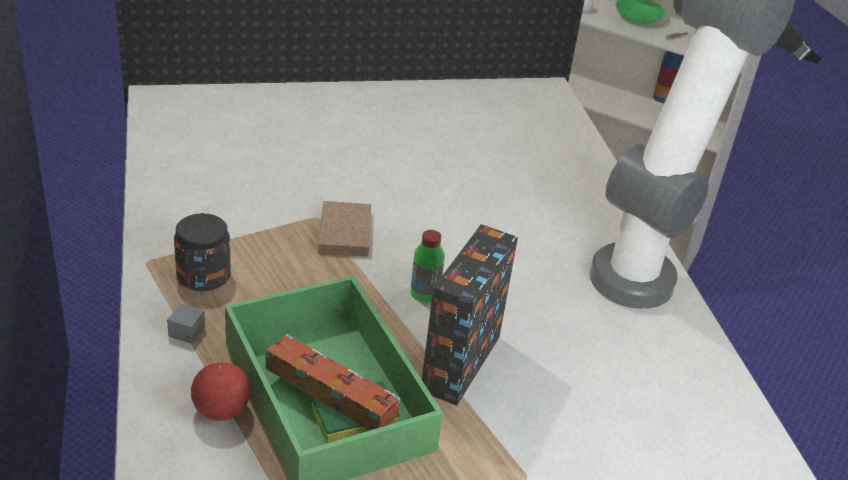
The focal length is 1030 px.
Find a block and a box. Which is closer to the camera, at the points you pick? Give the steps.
Block: at (186, 323), depth ≈ 150.4 cm
Box: at (344, 228), depth ≈ 174.2 cm
Comparison: 150.4 < 174.2
Answer: block
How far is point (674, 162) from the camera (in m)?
1.555
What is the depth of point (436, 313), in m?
1.389
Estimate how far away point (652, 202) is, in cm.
156.6
